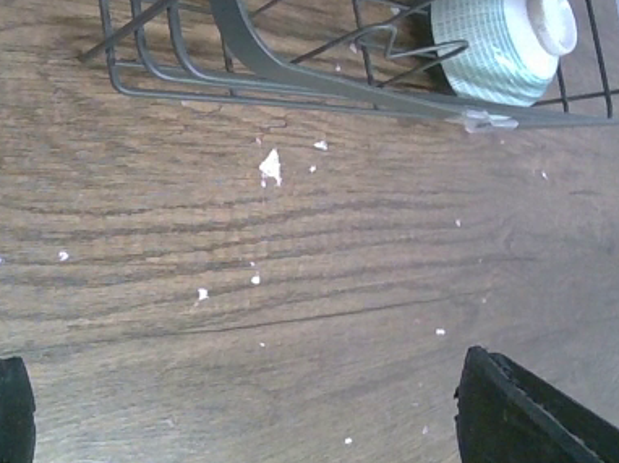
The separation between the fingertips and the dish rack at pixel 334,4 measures 33 centimetres.
